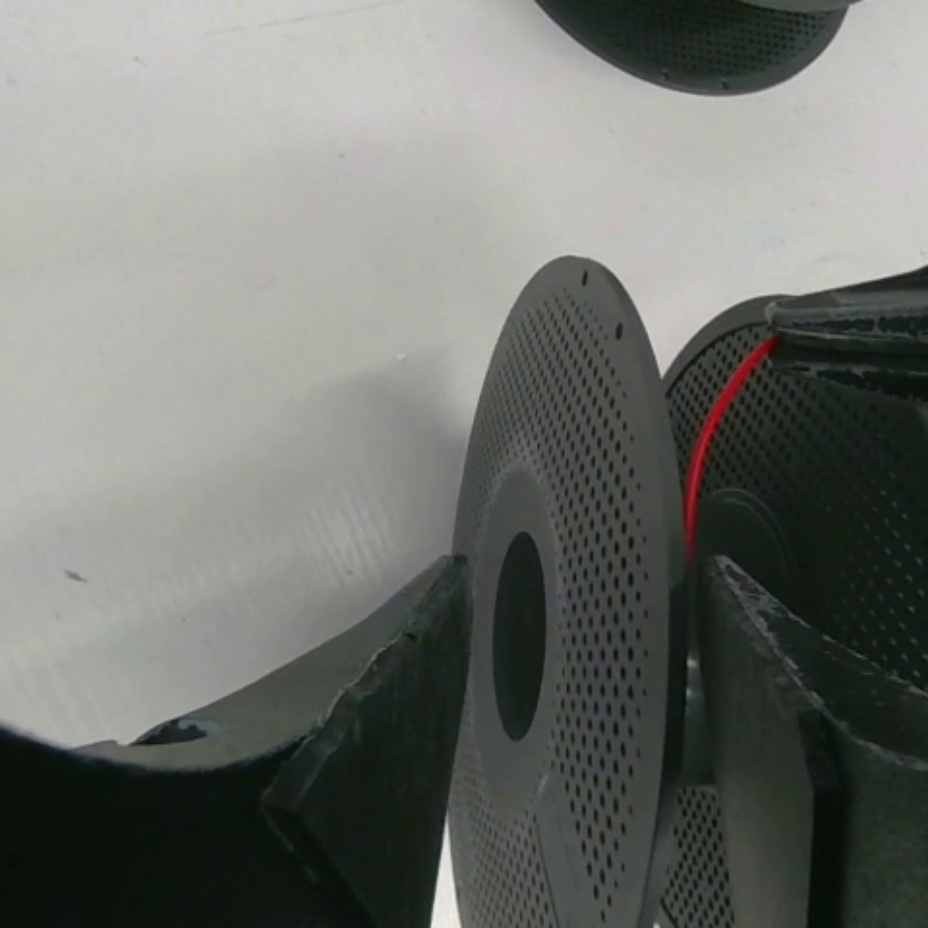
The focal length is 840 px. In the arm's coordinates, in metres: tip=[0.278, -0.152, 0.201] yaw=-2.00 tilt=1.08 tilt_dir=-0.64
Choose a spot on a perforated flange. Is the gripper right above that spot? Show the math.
Perforated flange: at (567, 503)
Spot straight below the gripper: (418, 594)
Offset right in the picture: about 0.008 m
Offset up in the picture: about 0.017 m
Picture right, in the arm's axes = (cos(yaw), sin(yaw)) = (cos(-2.00), sin(-2.00)) = (-0.416, -0.909)
Picture up, in the arm's axes = (-sin(yaw), cos(yaw)) = (0.909, -0.416)
Move = offset right * picture right + offset up * picture up = 0.008 * (-0.416, -0.909) + 0.017 * (0.909, -0.416) = (0.012, -0.014) m
Goal = tip + move = (0.278, -0.152) + (0.012, -0.014) = (0.290, -0.166) m
Distance to move = sqrt(0.012^2 + (-0.014)^2) = 0.018 m
Lined up (within 0.02 m)? 0.018 < 0.02, so yes
